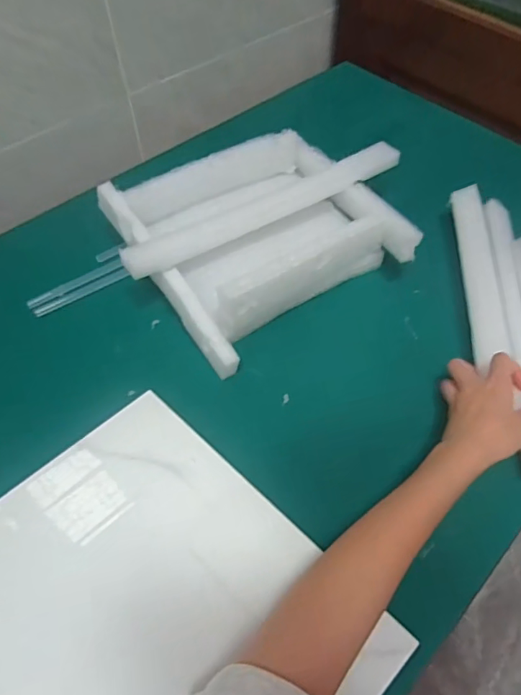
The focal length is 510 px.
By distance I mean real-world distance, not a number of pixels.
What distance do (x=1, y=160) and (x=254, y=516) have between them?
0.50m

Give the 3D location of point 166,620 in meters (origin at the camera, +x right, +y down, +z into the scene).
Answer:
(-0.065, 0.192, 0.351)

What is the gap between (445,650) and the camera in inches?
37.63

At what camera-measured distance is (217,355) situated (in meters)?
0.47

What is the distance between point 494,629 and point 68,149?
3.726 ft

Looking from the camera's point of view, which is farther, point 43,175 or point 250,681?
point 43,175

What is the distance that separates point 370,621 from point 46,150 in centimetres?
63.1

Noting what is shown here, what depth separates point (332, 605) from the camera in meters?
0.28

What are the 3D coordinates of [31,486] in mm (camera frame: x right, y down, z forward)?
(-177, 110, 408)

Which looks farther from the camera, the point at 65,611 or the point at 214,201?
the point at 214,201

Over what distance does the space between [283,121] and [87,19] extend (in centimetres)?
28.2

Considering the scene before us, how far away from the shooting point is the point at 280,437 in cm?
44.0

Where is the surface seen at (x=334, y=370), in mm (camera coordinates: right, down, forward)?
(73, 23, 490)

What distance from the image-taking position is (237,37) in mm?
746

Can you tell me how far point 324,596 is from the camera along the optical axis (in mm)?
280

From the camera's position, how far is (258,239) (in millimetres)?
545

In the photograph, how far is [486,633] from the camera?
0.97m

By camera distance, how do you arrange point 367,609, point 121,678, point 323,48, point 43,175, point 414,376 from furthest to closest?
1. point 323,48
2. point 43,175
3. point 414,376
4. point 121,678
5. point 367,609

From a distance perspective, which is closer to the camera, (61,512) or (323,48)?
(61,512)

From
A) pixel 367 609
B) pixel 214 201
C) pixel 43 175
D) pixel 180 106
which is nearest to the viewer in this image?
pixel 367 609

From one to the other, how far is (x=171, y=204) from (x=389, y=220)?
0.758ft

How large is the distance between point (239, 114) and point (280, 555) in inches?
26.16

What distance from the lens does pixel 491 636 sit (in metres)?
0.97
